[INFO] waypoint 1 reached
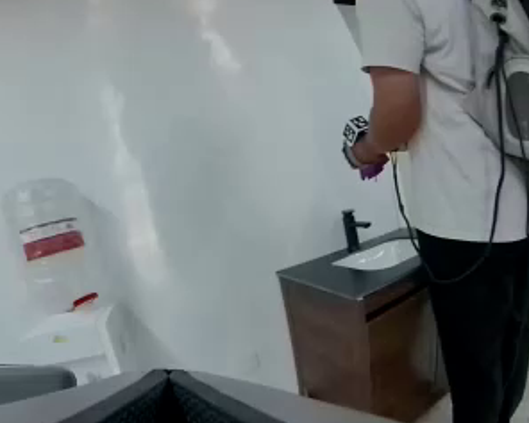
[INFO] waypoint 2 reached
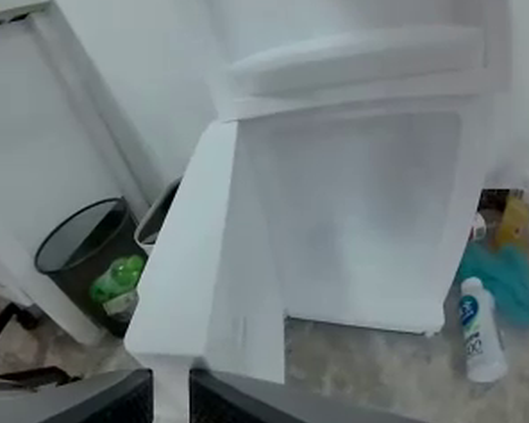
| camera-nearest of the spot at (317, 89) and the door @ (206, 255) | The door @ (206, 255). |
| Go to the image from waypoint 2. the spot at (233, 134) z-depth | 27 cm. |
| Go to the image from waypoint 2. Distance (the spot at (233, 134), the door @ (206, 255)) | 16 cm. |
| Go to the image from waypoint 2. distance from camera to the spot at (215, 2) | 23 cm. |
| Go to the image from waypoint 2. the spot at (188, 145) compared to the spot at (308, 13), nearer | The spot at (308, 13). |
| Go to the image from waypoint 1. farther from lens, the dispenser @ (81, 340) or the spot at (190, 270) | The spot at (190, 270). |
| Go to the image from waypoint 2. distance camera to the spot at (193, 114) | 56 cm. |
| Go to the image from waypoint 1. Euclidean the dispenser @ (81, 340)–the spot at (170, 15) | 129 cm. |
